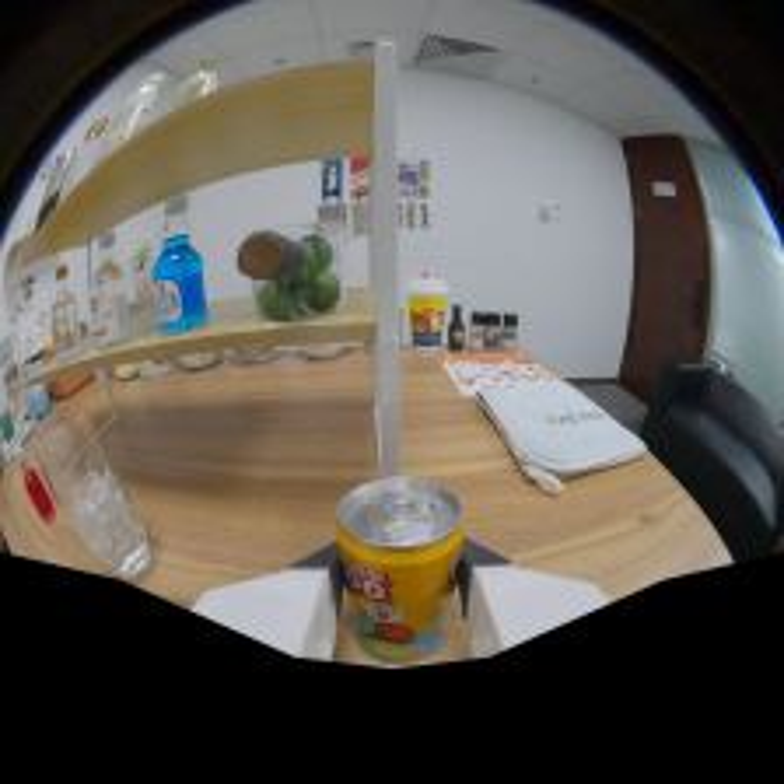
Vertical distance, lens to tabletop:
19.4 cm.
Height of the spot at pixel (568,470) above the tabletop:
1.5 cm.
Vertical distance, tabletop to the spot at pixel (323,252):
19.8 cm.
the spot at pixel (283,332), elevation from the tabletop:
15.7 cm.
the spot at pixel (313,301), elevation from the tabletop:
17.2 cm.
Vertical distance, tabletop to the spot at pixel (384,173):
23.9 cm.
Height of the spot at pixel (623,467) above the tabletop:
0.0 cm.
